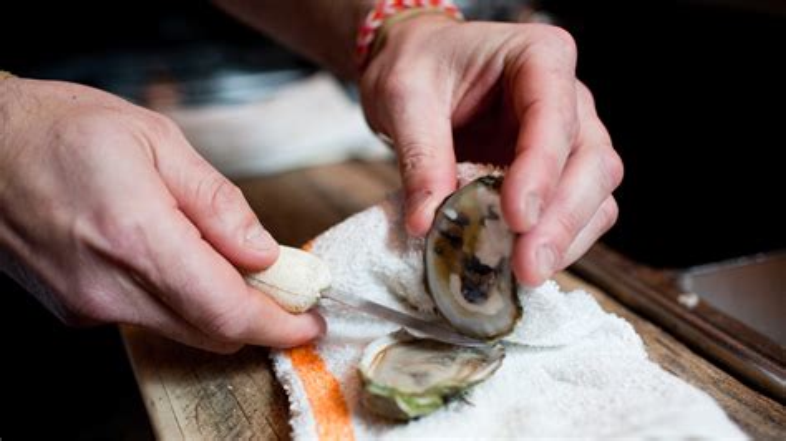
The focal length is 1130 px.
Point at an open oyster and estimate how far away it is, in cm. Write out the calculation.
Position in the image: (473, 262)
Edges: (466, 184), (480, 337)
Apparent size = √((480 - 466)² + (337 - 184)²) = 154 px
True size ≈ 6.8 cm
Distance from the camera = focal length · true size / apparent size = 1130 · 6.8 / 154 = 49.9 cm
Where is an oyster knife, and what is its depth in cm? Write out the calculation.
Position in the image: (403, 320)
Edges: (322, 292), (486, 345)
Apparent size = √((486 - 322)² + (345 - 292)²) = 172 px
True size ≈ 7.8 cm
Distance from the camera = focal length · true size / apparent size = 1130 · 7.8 / 172 = 51.2 cm
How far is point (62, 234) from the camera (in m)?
0.486
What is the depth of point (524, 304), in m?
0.513
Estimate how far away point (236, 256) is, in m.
0.502
